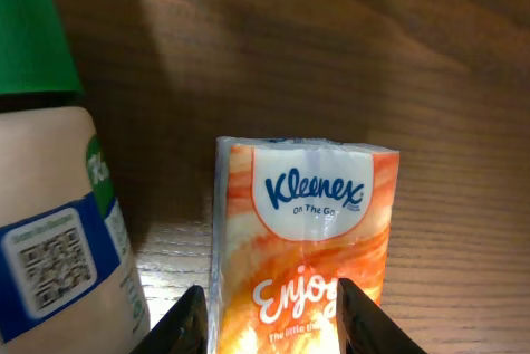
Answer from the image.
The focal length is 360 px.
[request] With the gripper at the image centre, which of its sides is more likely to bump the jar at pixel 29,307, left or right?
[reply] left
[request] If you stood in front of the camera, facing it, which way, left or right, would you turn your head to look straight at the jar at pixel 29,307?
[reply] right
